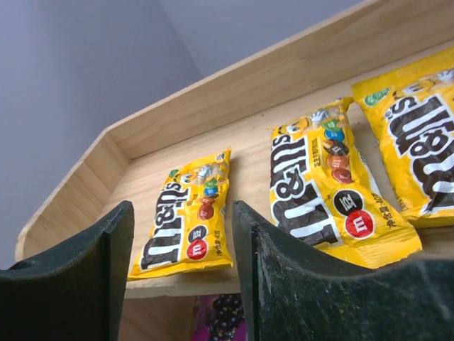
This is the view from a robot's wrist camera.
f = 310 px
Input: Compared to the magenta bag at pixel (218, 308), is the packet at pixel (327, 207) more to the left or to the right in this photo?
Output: right
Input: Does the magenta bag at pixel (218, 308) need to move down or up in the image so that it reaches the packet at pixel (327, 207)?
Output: up
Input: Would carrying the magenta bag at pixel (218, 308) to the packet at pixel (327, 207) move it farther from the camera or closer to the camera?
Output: closer
